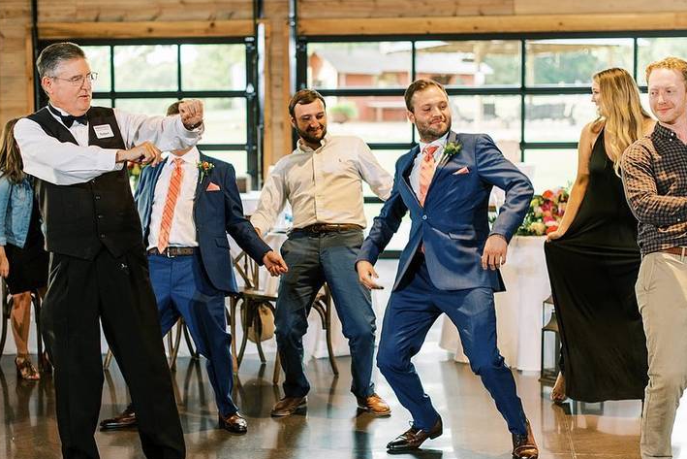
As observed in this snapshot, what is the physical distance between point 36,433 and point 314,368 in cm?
209

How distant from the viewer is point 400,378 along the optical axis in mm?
4736

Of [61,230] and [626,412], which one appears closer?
[61,230]

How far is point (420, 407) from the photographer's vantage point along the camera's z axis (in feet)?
15.8

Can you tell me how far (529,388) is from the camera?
6.14m

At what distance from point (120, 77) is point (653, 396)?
979cm

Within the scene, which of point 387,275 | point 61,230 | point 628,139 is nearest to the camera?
point 61,230

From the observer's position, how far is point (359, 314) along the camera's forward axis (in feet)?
18.1

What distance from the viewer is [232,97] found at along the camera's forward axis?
1261 centimetres

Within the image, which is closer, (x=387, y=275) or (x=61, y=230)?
(x=61, y=230)

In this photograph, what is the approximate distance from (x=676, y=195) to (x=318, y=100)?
2148mm

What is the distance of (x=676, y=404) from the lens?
13.4 feet

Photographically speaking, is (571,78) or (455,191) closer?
(455,191)

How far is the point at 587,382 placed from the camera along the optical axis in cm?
544

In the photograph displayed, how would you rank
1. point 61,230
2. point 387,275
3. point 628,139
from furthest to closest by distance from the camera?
point 387,275 > point 628,139 > point 61,230

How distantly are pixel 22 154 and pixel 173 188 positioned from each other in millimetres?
1227

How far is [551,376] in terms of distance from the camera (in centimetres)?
633

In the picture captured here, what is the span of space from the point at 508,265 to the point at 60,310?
3.22 metres

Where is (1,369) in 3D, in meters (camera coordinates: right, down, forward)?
(-2.18, 0.89, 6.86)

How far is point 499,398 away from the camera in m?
4.54

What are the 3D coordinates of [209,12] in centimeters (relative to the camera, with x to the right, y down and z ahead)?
(-154, -251, 1247)

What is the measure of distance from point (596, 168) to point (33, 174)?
8.88 feet

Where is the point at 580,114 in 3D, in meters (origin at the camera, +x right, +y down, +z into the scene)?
(2.69, -1.31, 12.30)
